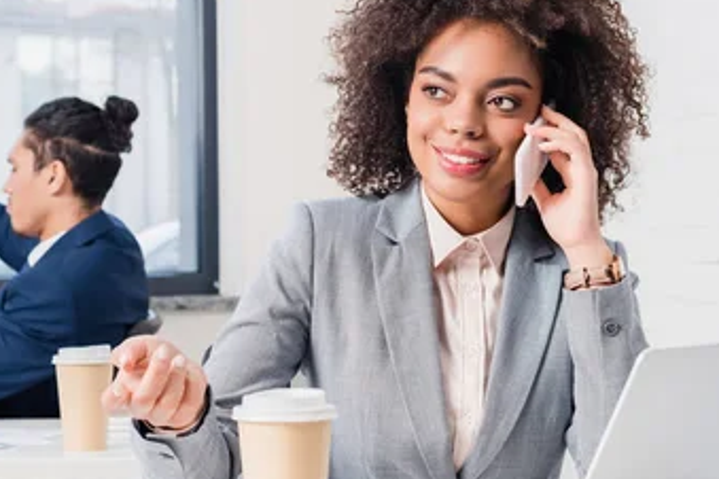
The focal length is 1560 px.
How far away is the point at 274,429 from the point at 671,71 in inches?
95.2

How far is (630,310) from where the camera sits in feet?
5.56

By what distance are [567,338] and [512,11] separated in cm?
42

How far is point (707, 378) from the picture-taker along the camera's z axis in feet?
4.03

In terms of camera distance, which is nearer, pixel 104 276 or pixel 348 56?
pixel 348 56

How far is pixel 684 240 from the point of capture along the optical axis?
11.2 ft

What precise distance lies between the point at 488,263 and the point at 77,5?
7.97 feet

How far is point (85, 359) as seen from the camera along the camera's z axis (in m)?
2.28

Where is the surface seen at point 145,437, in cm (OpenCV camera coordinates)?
(-21, 20, 156)

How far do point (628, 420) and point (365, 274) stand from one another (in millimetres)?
736

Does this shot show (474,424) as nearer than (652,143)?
Yes

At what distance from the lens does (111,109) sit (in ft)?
10.8

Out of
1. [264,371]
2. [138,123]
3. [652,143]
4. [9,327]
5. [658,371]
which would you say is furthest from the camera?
[138,123]

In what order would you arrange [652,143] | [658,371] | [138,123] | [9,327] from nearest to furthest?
[658,371] → [9,327] → [652,143] → [138,123]

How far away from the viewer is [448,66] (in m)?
1.92

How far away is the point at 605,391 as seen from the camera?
1.68m

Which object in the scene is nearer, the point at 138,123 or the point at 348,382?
the point at 348,382

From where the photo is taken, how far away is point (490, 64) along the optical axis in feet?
6.25

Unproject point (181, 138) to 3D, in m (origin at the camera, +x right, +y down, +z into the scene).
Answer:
(-0.48, -0.27, 4.18)

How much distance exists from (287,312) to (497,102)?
1.18 feet

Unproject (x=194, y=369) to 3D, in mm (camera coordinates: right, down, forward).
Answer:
(-160, 126, 1508)

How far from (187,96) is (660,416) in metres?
3.12

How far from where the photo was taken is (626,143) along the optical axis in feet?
6.97
